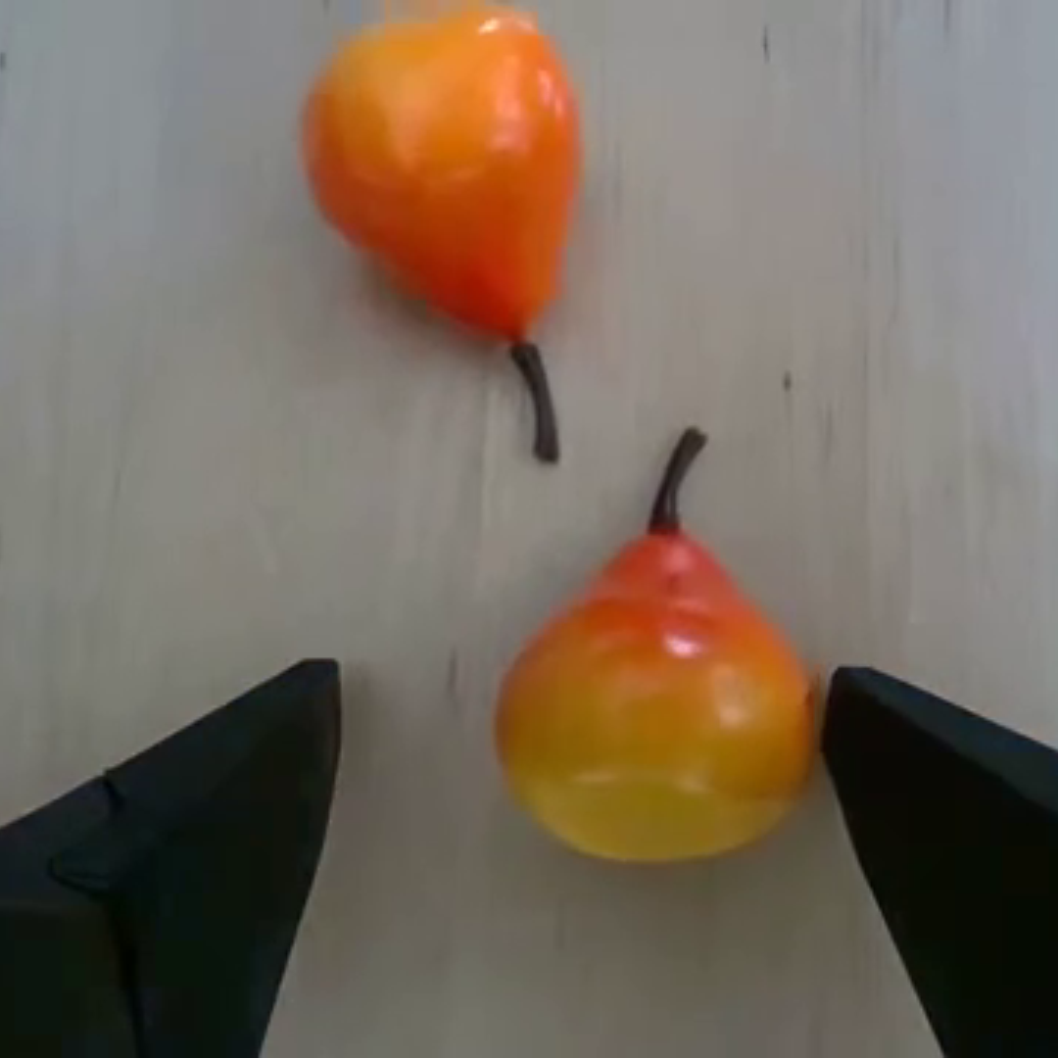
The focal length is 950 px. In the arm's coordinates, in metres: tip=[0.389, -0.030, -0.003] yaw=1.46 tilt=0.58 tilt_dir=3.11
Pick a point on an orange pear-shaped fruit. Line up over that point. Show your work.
Orange pear-shaped fruit: at (656, 724)
Going straight down, the gripper lands at: (581, 704)
Gap right in the image ≈ 0.006 m
Gap up in the image ≈ -0.003 m
Image right, in the arm's axes = (cos(yaw), sin(yaw)) = (cos(1.46), sin(1.46)) = (0.111, 0.994)
Image up, in the arm's axes = (-sin(yaw), cos(yaw)) = (-0.994, 0.111)
Move = gap right × image right + gap up × image up = 0.006 × (0.111, 0.994) + (-0.003) × (-0.994, 0.111) = (0.004, 0.006) m
New position = tip + move = (0.389, -0.030) + (0.004, 0.006) = (0.393, -0.024) m
Length of the move = √(0.004² + 0.006²) = 0.007 m
Already lined up (within 0.02 m)? 0.007 < 0.02, so yes
